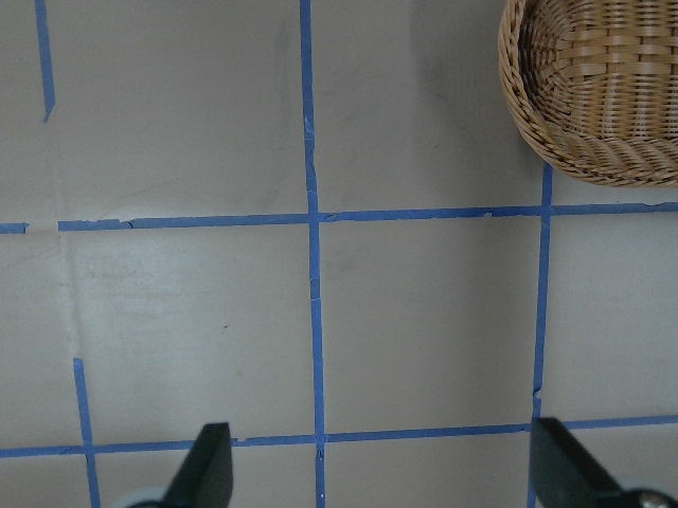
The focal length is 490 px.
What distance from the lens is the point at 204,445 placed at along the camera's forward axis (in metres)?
0.130

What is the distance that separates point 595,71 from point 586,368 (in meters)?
0.305

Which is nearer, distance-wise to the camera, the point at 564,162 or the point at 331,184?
the point at 564,162

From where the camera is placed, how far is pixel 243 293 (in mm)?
499

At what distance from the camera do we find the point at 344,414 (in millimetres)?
527

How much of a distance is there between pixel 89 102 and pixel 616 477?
0.684m

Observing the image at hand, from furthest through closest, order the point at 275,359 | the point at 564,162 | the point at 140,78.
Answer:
the point at 275,359
the point at 140,78
the point at 564,162

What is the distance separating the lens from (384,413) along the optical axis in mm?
529

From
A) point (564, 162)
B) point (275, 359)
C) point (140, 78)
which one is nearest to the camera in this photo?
point (564, 162)

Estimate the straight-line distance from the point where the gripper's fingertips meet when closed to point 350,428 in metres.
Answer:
0.392

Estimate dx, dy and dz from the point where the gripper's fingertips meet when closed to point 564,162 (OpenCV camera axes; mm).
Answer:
(181, -137, 265)

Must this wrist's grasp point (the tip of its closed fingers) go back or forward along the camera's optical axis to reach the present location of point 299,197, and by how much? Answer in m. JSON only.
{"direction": "forward", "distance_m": 0.325}

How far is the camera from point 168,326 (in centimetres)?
50.2

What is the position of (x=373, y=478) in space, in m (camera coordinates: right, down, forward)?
(0.035, 0.247, 0.541)

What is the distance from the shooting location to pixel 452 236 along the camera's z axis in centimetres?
49.9

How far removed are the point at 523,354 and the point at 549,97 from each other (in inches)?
10.29

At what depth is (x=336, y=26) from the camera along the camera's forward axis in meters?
0.459

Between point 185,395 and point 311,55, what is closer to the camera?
point 311,55

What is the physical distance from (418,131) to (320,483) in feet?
1.272

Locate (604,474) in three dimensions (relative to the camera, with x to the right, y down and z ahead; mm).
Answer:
(60, 51, 112)

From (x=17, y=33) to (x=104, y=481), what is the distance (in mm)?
457

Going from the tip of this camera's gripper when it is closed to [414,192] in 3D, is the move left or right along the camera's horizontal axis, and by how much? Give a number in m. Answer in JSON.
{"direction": "right", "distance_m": 0.061}

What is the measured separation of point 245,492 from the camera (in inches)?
21.16

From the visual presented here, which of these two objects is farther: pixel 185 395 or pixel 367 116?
pixel 185 395

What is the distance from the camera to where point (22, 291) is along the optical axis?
0.489m

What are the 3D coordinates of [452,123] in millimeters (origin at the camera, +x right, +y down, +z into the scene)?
(109, -127, 479)

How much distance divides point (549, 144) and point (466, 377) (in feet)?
0.829
